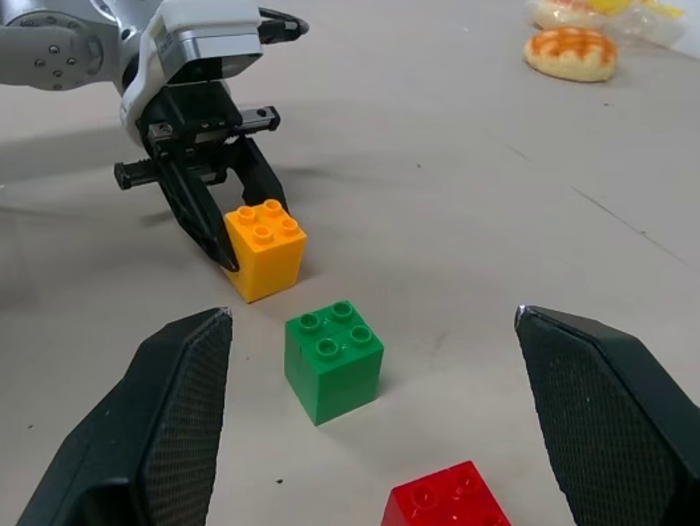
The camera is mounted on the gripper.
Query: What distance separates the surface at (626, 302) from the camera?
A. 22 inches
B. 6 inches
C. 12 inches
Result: C
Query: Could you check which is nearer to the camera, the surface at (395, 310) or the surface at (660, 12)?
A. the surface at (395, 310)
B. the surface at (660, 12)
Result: A
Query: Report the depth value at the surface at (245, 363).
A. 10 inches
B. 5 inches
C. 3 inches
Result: A
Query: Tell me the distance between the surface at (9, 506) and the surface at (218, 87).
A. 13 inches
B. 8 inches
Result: B
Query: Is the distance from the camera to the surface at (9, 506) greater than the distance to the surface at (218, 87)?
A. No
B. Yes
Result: A
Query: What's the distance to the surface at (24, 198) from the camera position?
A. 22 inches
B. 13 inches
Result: B
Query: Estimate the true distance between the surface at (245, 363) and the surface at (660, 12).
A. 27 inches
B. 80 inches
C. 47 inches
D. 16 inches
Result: A
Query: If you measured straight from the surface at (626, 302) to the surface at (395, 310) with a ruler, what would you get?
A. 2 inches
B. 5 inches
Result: B
